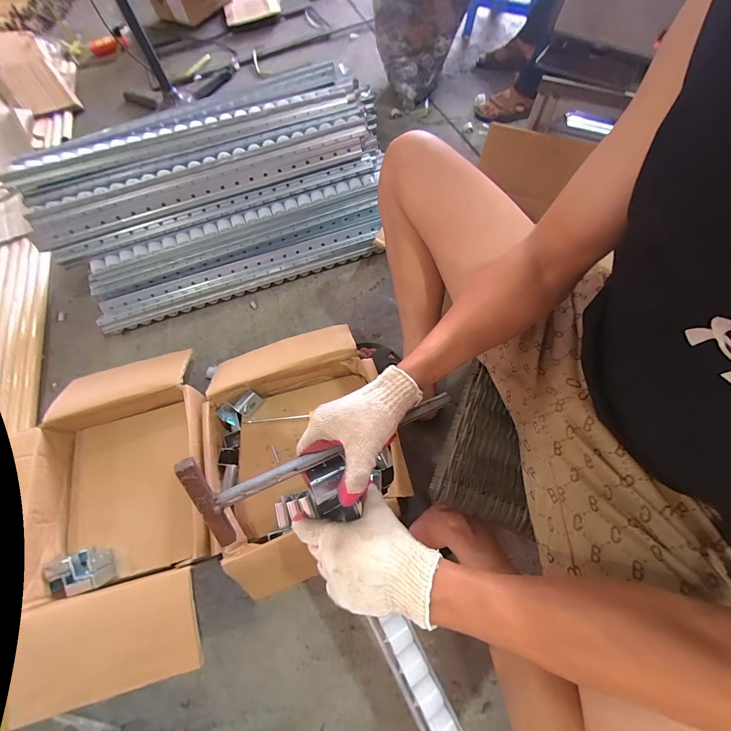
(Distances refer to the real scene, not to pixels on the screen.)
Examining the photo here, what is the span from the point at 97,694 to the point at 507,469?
672mm

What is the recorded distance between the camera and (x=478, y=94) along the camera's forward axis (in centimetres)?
118.3

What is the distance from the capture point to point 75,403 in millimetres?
650

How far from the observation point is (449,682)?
52.0 cm

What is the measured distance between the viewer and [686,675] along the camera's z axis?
212 mm

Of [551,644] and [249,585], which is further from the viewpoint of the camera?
[249,585]

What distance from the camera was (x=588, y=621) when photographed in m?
0.246

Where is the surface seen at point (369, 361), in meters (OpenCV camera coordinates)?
(0.007, -0.008, 0.637)

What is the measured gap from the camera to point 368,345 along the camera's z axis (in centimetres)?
76.8

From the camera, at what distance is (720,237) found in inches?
10.45

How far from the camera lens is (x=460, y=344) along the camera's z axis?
355 millimetres

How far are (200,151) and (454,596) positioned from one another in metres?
1.026

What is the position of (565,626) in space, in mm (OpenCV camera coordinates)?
(156, 203, 251)

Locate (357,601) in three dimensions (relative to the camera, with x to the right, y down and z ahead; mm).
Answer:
(-7, 232, 317)

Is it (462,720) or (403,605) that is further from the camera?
(462,720)

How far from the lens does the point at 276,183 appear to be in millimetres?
821

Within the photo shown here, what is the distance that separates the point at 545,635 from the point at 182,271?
1.001 metres

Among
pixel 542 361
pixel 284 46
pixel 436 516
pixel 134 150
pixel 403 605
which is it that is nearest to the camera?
pixel 403 605

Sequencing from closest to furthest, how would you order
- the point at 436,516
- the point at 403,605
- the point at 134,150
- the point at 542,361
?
the point at 403,605, the point at 542,361, the point at 436,516, the point at 134,150

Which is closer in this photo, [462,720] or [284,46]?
[462,720]

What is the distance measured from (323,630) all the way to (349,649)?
0.053 metres

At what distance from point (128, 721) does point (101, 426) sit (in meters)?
0.521

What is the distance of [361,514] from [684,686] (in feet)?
0.875
